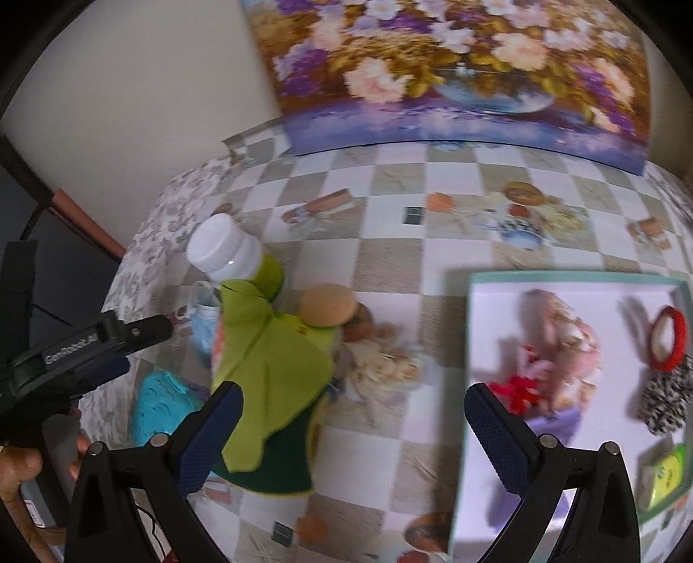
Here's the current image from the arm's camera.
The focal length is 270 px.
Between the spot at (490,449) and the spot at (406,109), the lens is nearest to the spot at (490,449).
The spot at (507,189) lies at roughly 9 inches from the camera.
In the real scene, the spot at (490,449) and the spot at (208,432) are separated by 4 inches, point to point.
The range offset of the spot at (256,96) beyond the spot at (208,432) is 12 inches.
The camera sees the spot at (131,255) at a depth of 18 inches.
